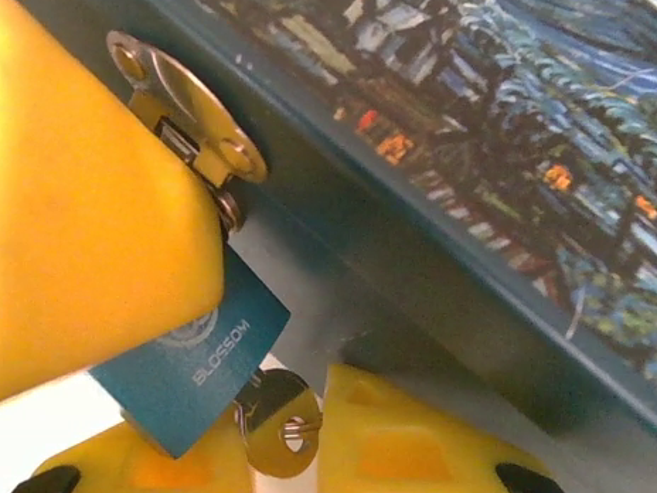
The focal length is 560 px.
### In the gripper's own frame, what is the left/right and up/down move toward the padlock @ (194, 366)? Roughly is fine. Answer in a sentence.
Relative to where the gripper currently aims, the padlock @ (194, 366) lies 1 cm to the left and 2 cm up.

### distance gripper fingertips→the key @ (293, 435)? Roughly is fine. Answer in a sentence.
The key @ (293, 435) is located 2 cm from the end effector's fingertips.

